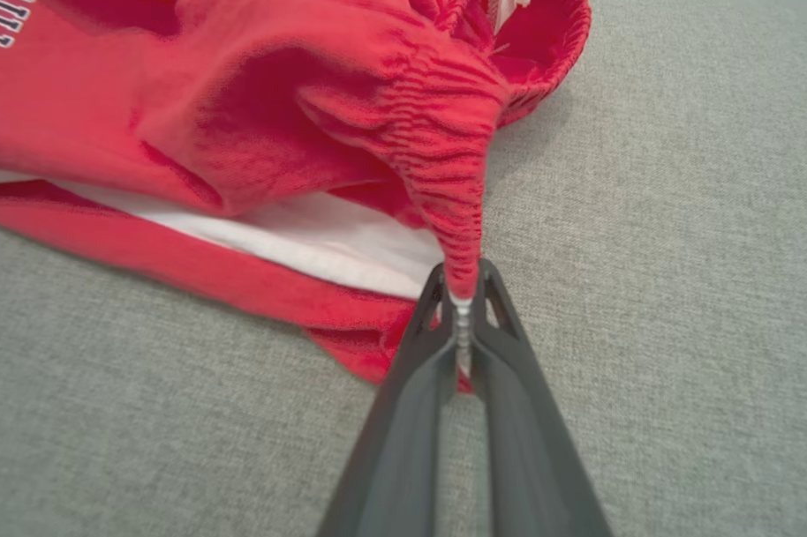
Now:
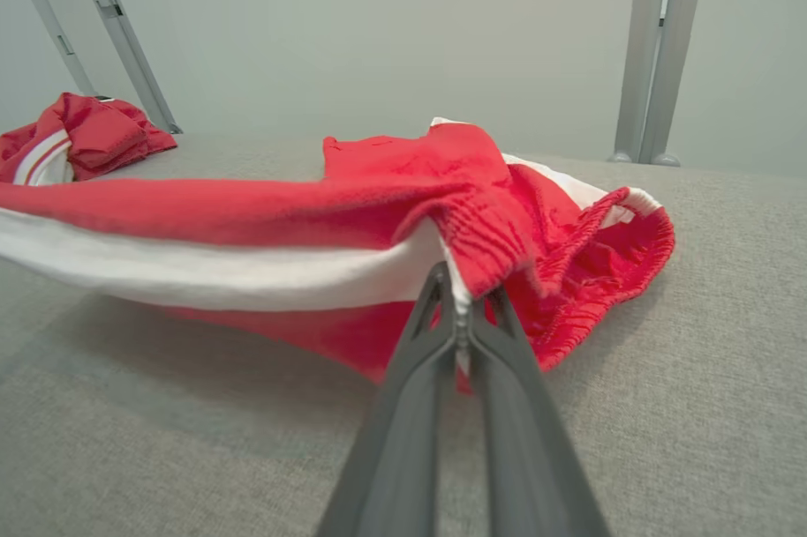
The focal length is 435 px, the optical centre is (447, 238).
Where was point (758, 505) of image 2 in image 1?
[540, 174]
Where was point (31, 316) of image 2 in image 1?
out of view
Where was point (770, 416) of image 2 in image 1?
[566, 115]
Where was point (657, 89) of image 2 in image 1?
out of view
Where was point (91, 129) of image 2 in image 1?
out of view
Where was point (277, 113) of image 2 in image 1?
out of view
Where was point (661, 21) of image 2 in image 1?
out of view
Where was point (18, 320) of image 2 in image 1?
out of view
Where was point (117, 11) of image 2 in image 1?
out of view
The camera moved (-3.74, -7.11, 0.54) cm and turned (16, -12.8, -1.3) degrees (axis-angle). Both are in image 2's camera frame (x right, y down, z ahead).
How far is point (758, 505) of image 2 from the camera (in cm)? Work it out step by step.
In image 1: (540, 174)
Lens distortion: too large to triangulate
Estimated depth ≈ 14.6 cm
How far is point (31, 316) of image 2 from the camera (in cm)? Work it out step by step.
In image 1: out of view, so can't triangulate
Estimated depth ≈ 26.7 cm
